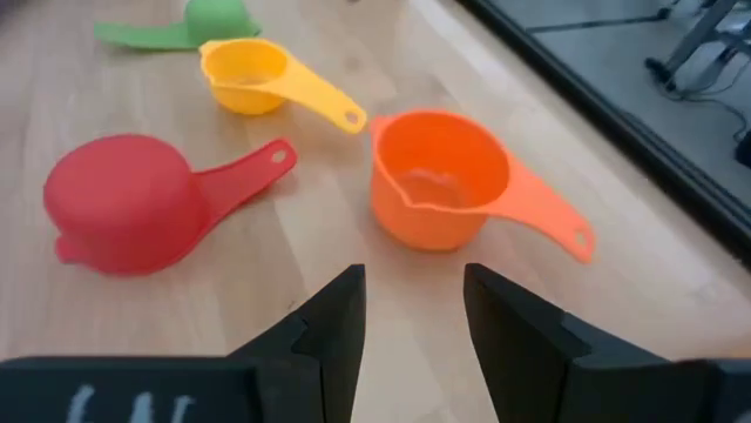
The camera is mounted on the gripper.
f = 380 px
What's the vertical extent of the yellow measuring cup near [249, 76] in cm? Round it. Roughly 4 cm.
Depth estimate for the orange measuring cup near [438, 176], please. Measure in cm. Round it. Roughly 27 cm.
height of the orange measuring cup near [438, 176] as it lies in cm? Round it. Roughly 5 cm.
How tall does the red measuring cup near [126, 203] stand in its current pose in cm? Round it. Roughly 4 cm.
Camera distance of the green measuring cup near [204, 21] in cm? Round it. Roughly 33 cm.
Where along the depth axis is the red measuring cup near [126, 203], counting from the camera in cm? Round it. Roughly 19 cm.
